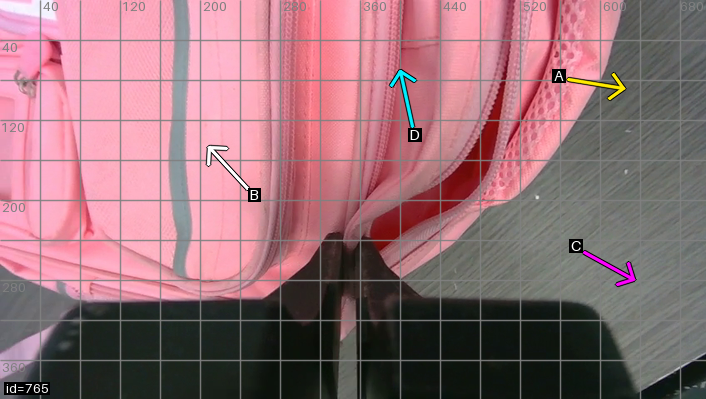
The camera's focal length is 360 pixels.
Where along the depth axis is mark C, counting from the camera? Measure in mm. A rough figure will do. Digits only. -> 212
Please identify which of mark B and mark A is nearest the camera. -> mark B
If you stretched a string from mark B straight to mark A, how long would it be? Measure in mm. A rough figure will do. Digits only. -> 226
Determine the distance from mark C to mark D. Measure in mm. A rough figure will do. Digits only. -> 197
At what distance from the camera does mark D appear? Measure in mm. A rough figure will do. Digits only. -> 127
